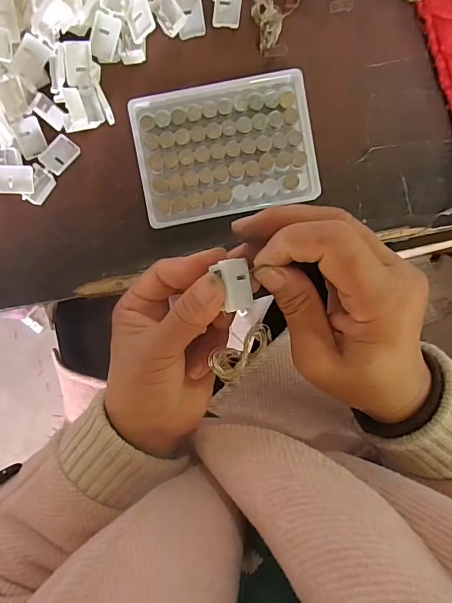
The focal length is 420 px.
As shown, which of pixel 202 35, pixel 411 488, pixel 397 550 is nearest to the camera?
pixel 397 550

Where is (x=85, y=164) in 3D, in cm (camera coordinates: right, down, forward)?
(-10.8, -10.4, 32.3)

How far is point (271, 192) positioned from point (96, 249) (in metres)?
0.140

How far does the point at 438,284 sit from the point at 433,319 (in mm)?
82

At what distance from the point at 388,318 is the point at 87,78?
268 mm

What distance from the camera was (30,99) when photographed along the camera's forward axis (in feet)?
0.984

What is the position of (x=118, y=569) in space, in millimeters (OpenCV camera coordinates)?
(-55, 136, 205)

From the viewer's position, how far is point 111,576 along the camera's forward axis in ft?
0.664

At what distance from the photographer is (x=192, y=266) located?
22.8cm

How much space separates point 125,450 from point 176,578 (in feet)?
0.249

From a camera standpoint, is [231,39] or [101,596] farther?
[231,39]

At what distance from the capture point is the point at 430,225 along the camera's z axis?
350 mm

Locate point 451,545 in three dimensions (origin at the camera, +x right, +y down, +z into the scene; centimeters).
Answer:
(10.4, 11.4, 20.1)

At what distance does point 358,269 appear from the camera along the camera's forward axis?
19.1cm

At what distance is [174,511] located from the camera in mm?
236

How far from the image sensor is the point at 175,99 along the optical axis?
320mm

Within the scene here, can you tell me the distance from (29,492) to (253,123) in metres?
0.305

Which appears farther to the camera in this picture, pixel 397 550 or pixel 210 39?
pixel 210 39

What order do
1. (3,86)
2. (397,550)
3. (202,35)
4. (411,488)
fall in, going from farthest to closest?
1. (202,35)
2. (3,86)
3. (411,488)
4. (397,550)

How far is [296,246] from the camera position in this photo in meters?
0.198

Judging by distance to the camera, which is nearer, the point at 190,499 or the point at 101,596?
the point at 101,596

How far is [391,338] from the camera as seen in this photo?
0.673ft

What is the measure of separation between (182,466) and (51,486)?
87 mm
